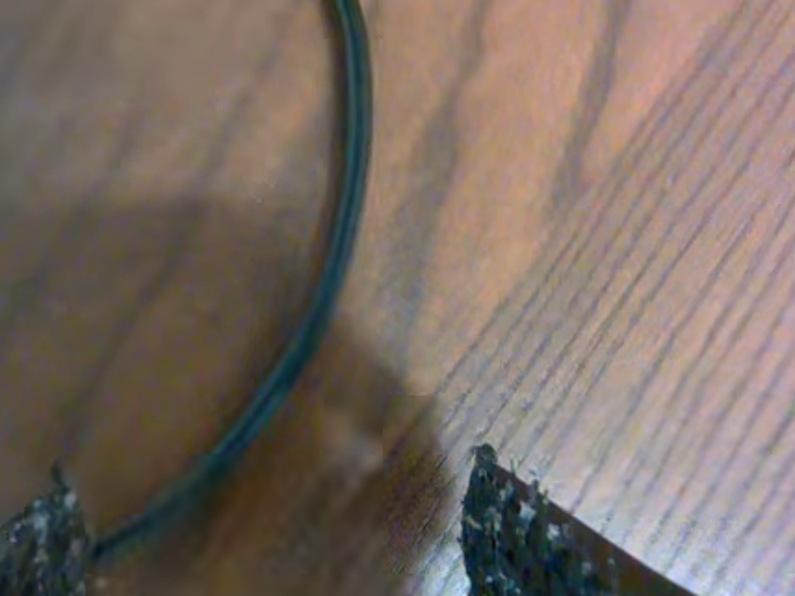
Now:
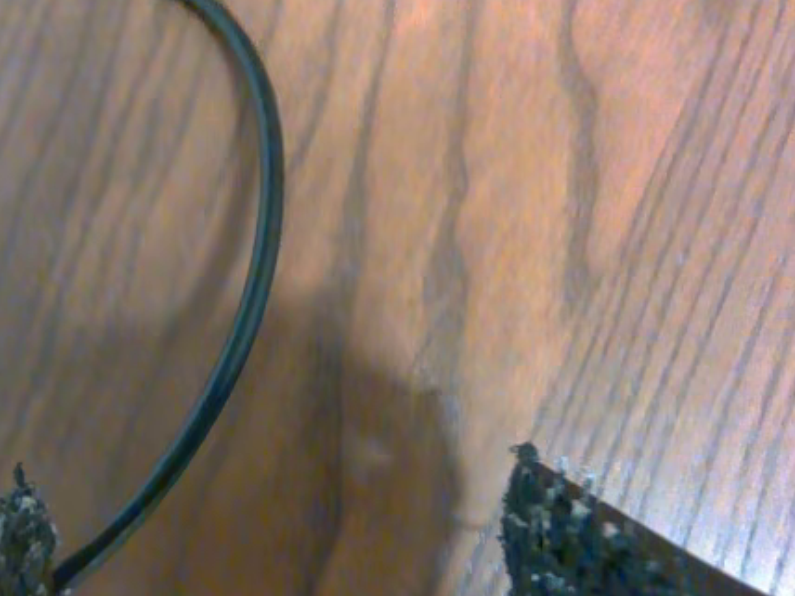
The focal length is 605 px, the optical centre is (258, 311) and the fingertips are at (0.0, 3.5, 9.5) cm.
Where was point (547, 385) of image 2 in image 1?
[512, 284]
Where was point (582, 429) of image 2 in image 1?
[535, 330]
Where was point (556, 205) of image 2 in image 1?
[564, 101]
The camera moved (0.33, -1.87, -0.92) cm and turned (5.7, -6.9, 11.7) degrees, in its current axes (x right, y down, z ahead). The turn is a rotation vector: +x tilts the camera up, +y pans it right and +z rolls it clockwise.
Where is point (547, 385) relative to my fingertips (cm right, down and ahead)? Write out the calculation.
Same point in image 1: (512, 284)
Lens distortion: small
Corrected for the turn = (512, 284) rotated by (-5.7, 6.9, -11.7) degrees = (596, 283)
Disparity in y = 283 − 385 = -102 px
Pixels from centre = 283 − 311 = -28 px
Depth = (focal length × move down − pixels from centre × move ahead) ÷ disparity = (605 × (-1.87) − (-28) × (-0.92)) ÷ (-102) = (-1131.35 − 25.76) ÷ (-102) = -1157.11 ÷ (-102) = 11.3 cm
Right of the camera = (x − centre x) × depth ÷ focal length = (547 − 258) × 11.3 ÷ 605 = 5.4 cm
Down from the camera = (y − centre y) × depth ÷ focal length = (385 − 311) × 11.3 ÷ 605 = 1.4 cm
From the fingertips = (right, down, depth) − fingertips = (5.4, 1.4, 11.3) − (0.0, 3.5, 9.5) = (5.4, -2.1, 1.8) cm
Between the fingers? no
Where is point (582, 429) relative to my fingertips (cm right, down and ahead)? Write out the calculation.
Same point in image 1: (535, 330)
Lens distortion: small
Corrected for the turn = (535, 330) rotated by (-5.7, 6.9, -11.7) degrees = (634, 325)
Disparity in y = 325 − 429 = -104 px
Pixels from centre = 325 − 311 = 14 px
Depth = (focal length × move down − pixels from centre × move ahead) ÷ disparity = (605 × (-1.87) − 14 × (-0.92)) ÷ (-104) = (-1131.35 − (-12.88)) ÷ (-104) = -1118.47 ÷ (-104) = 10.8 cm
Right of the camera = (x − centre x) × depth ÷ focal length = (582 − 258) × 10.8 ÷ 605 = 5.8 cm
Down from the camera = (y − centre y) × depth ÷ focal length = (429 − 311) × 10.8 ÷ 605 = 2.1 cm
From the fingertips = (right, down, depth) − fingertips = (5.8, 2.1, 10.8) − (0.0, 3.5, 9.5) = (5.8, -1.4, 1.3) cm
Between the fingers? no
